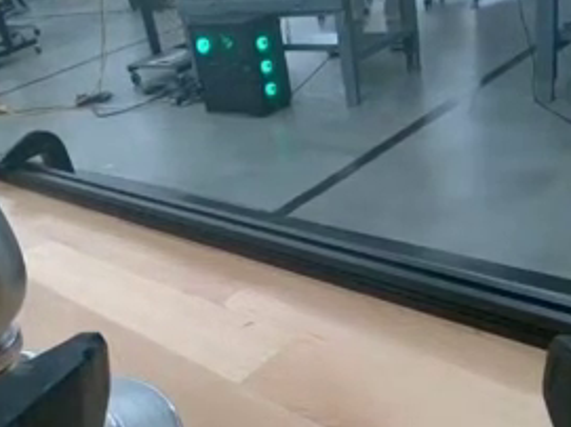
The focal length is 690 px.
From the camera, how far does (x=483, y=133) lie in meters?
2.435

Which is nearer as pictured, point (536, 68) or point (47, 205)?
point (47, 205)

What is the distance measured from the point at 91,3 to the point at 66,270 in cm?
396.5

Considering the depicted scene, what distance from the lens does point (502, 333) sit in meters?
0.354

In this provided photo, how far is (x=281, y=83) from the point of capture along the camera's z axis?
10.191ft

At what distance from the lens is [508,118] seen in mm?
2543

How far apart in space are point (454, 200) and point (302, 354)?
5.652 ft

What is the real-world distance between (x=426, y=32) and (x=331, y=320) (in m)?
3.524

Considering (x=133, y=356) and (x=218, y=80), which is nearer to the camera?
(x=133, y=356)

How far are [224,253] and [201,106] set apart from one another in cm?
291.5

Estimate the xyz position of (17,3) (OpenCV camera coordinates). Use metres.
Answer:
(-1.541, -1.201, 3.943)

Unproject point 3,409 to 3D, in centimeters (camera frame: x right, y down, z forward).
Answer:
(-3.2, 2.2, 7.4)

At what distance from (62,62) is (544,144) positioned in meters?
2.494

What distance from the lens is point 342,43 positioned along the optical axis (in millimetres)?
2837

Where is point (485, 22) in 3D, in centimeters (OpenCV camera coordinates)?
(103.2, -98.5, 365.5)

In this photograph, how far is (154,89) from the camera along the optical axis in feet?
11.377

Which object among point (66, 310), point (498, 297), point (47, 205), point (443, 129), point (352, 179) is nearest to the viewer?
point (498, 297)

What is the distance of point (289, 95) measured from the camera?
316.6cm

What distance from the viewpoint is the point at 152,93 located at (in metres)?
3.491

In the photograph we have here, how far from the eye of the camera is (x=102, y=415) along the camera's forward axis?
0.101 meters

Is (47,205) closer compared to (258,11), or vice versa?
(47,205)

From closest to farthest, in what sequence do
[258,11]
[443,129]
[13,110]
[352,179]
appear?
1. [352,179]
2. [443,129]
3. [258,11]
4. [13,110]

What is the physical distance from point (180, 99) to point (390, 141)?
4.349 ft
